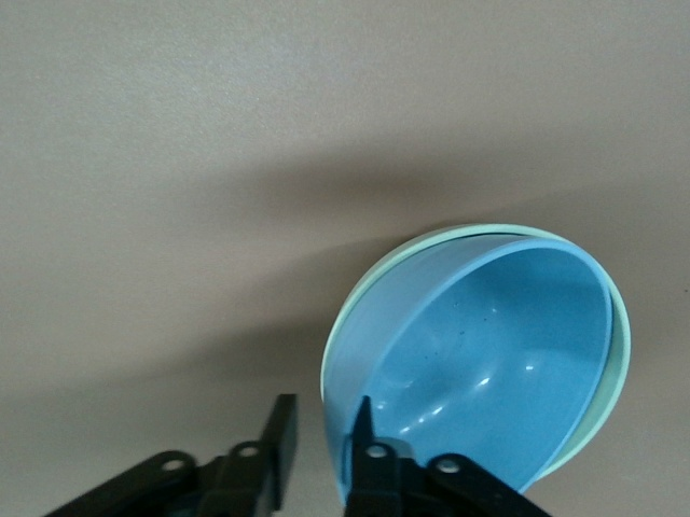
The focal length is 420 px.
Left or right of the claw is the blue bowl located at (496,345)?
right
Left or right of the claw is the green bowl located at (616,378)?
right
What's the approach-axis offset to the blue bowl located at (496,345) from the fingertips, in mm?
44 mm
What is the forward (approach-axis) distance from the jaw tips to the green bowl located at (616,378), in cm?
2.1 cm
